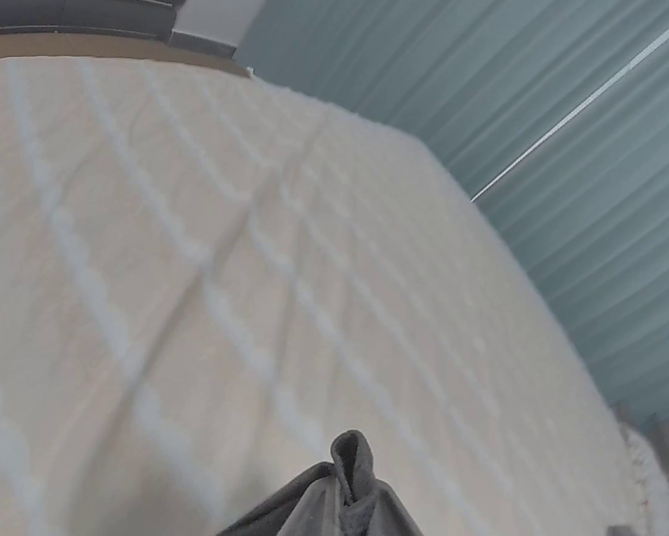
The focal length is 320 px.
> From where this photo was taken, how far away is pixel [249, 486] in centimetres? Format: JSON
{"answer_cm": 14.6}
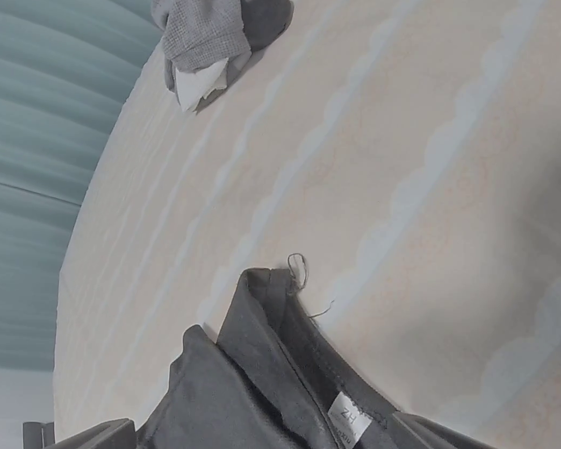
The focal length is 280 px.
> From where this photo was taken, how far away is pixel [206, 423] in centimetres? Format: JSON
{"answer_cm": 15.0}
